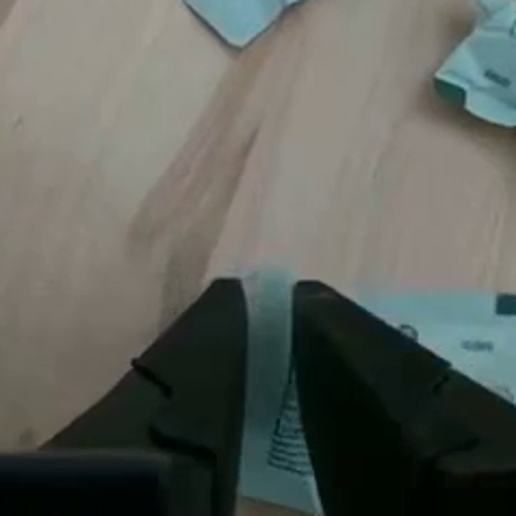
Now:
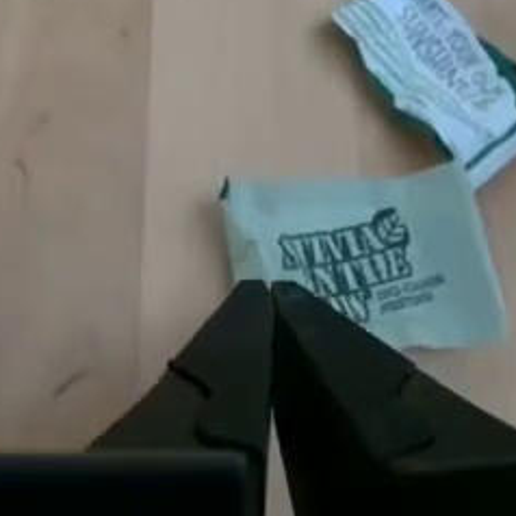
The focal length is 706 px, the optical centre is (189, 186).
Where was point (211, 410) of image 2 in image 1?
on the gripper
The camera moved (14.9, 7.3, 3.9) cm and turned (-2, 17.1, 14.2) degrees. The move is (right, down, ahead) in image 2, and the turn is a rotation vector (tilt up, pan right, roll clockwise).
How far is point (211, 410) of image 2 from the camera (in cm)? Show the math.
Match in image 1: it moves with the camera, so can't triangulate
Estimated depth ≈ 6.5 cm
